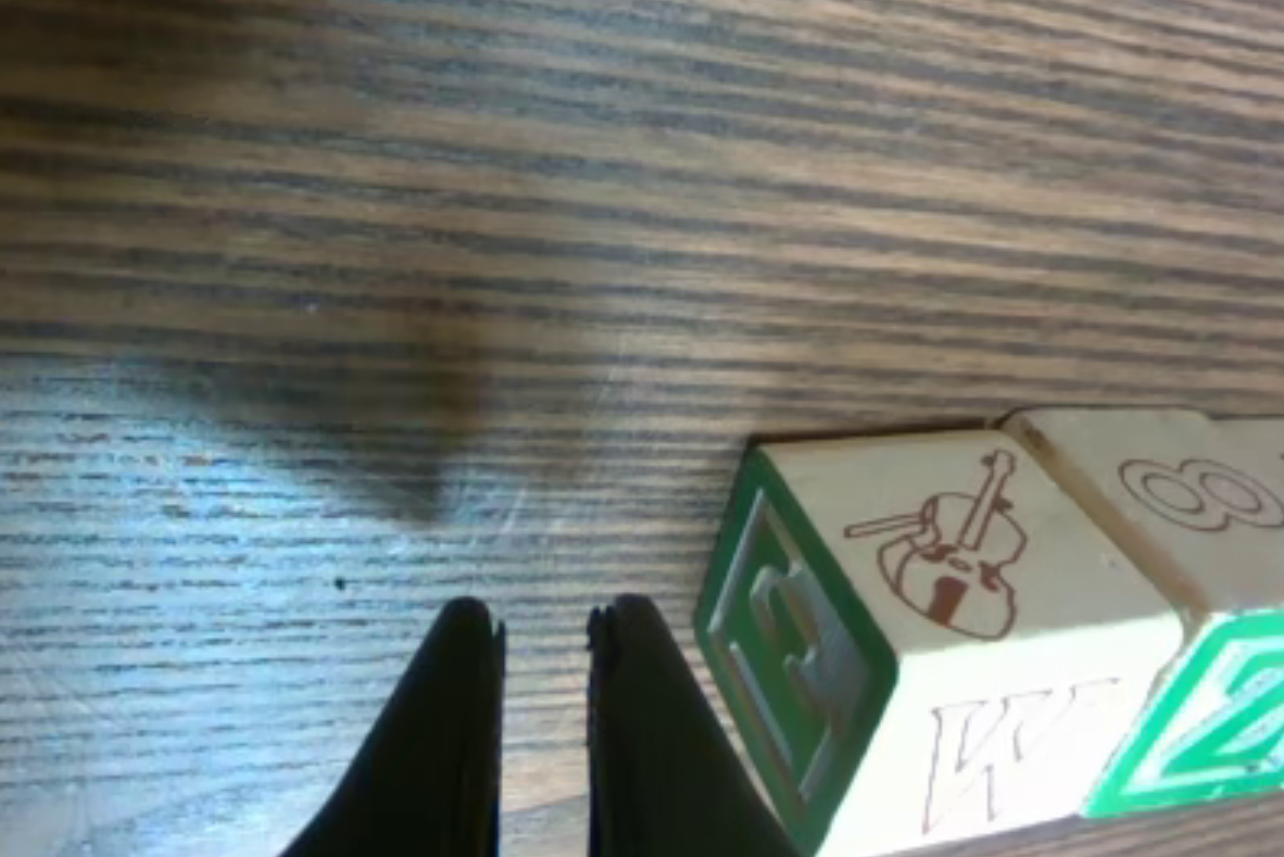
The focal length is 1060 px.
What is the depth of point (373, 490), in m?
0.10
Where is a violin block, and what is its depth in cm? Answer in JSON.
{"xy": [936, 633], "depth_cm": 8.9}
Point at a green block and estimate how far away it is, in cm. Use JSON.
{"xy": [1279, 669], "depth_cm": 10.1}
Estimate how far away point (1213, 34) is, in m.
0.10
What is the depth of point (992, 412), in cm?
11.8
